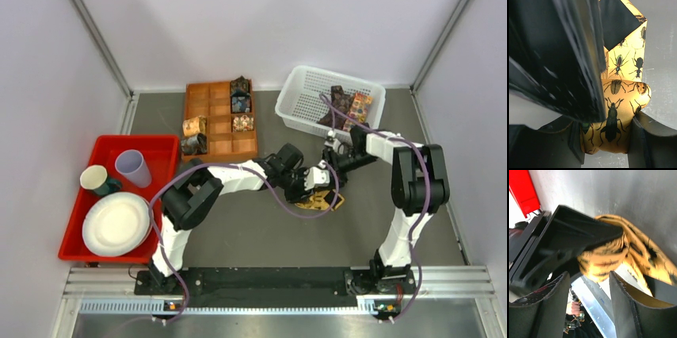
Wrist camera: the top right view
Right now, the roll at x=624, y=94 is 5.2 centimeters from the gripper tips.
